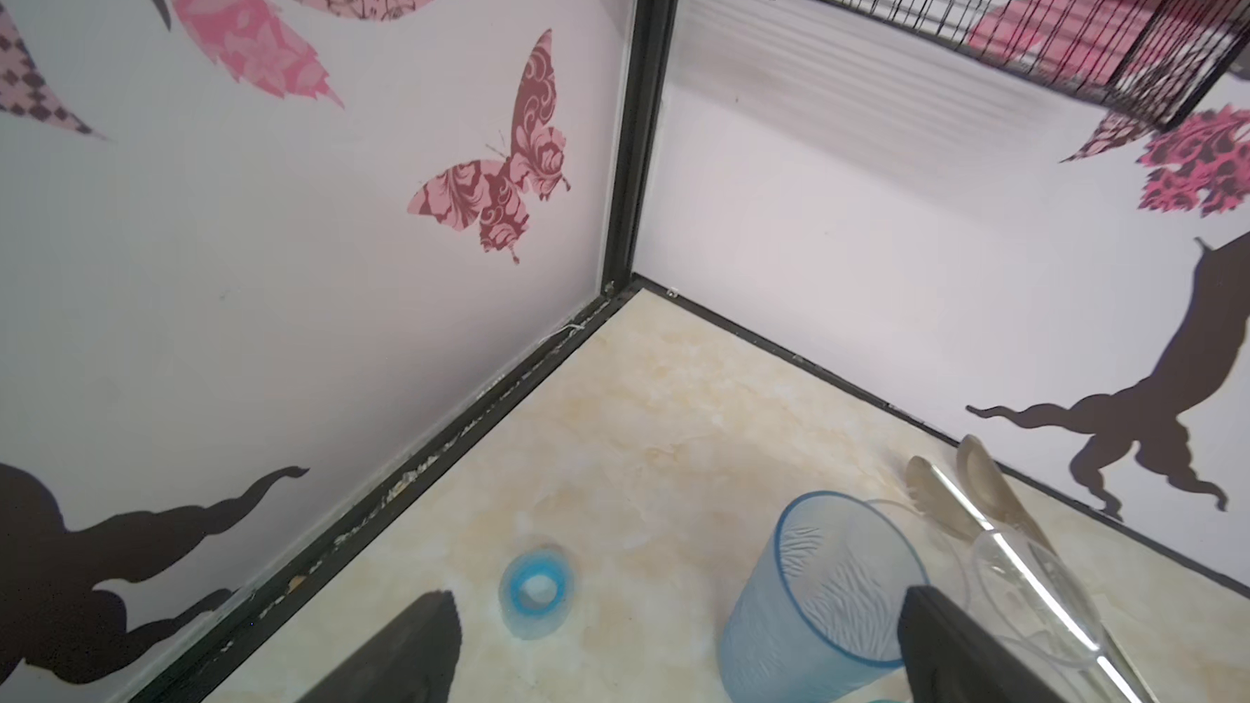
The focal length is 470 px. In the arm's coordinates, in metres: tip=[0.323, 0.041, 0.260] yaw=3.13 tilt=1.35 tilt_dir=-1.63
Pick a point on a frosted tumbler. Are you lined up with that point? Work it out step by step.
Frosted tumbler: at (810, 643)
Spot straight below the gripper: below the image
Error right in the image ≈ 0.091 m
Error up in the image ≈ 0.046 m
Image right, in the arm's axes = (cos(yaw), sin(yaw)) = (cos(3.13), sin(3.13)) = (-1.000, 0.012)
Image up, in the arm's axes = (-sin(yaw), cos(yaw)) = (-0.012, -1.000)
Move = error right × image right + error up × image up = 0.091 × (-1.000, 0.012) + 0.046 × (-0.012, -1.000) = (-0.092, -0.045) m
Goal = tip + move = (0.323, 0.041) + (-0.092, -0.045) = (0.231, -0.004) m
Length of the move = √((-0.092)² + (-0.045)²) = 0.102 m
Lined up (within 0.02 m)? 0.102 ≥ 0.02, so no
